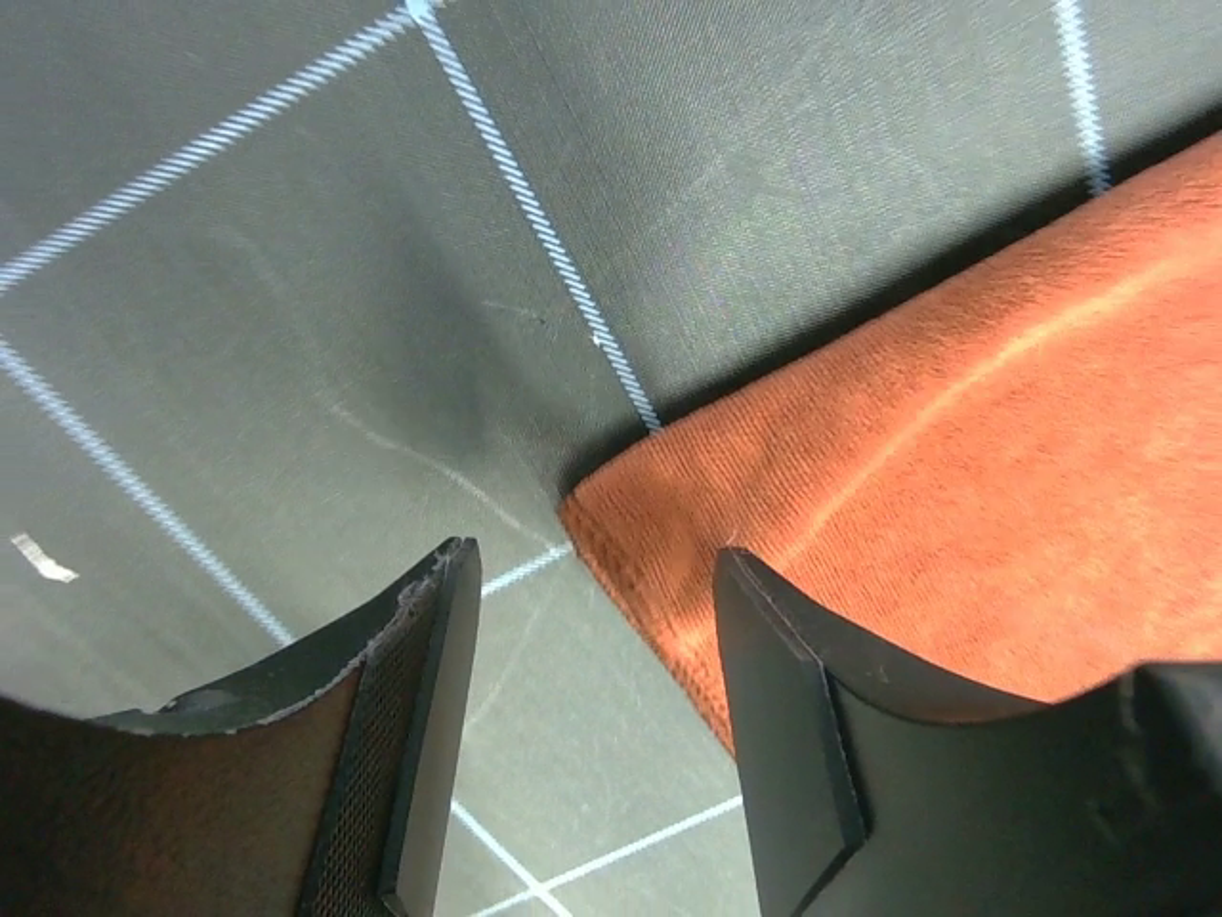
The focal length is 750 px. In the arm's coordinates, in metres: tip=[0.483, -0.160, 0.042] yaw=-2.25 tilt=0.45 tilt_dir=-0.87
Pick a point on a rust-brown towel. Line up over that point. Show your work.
Rust-brown towel: pixel (986, 476)
Going straight down, the gripper lands at: (589, 511)
Gap right in the picture ≈ 0.094 m
Gap up in the picture ≈ 0.003 m
Picture right, in the arm's axes = (cos(yaw), sin(yaw)) = (cos(-2.25), sin(-2.25)) = (-0.628, -0.778)
Picture up, in the arm's axes = (-sin(yaw), cos(yaw)) = (0.778, -0.628)
Move = gap right · picture right + gap up · picture up = 0.094 · (-0.628, -0.778) + 0.003 · (0.778, -0.628) = (-0.057, -0.075) m
Target = tip + move = (0.483, -0.160) + (-0.057, -0.075) = (0.426, -0.235) m
Length of the move = √((-0.057)² + (-0.075)²) = 0.094 m
Lined up before moving (within 0.02 m)? 0.094 ≥ 0.02, so no
